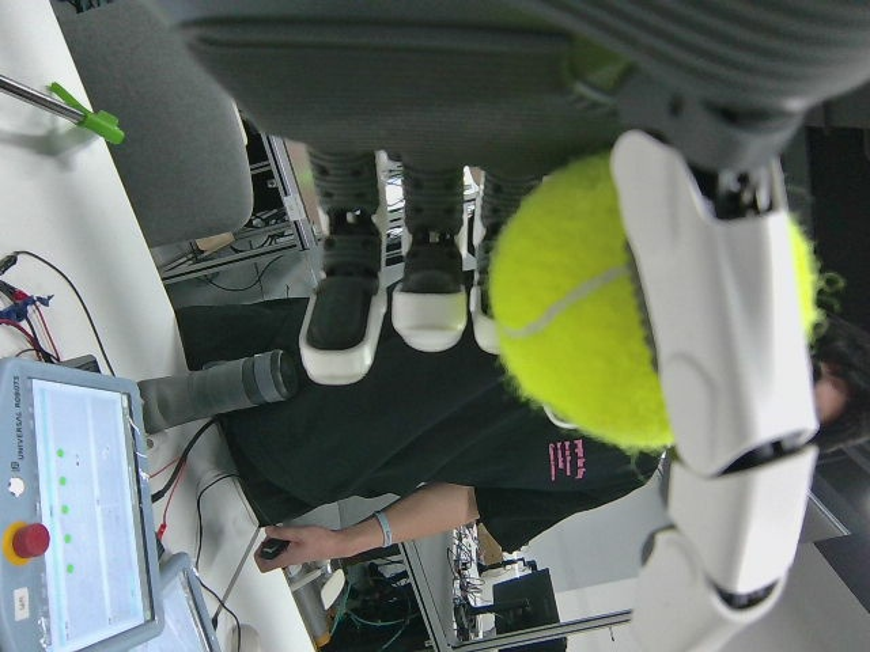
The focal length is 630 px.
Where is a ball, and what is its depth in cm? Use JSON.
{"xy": [575, 340], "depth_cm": 10.8}
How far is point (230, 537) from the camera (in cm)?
107.2
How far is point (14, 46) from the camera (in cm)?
87.3
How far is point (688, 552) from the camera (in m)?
0.088
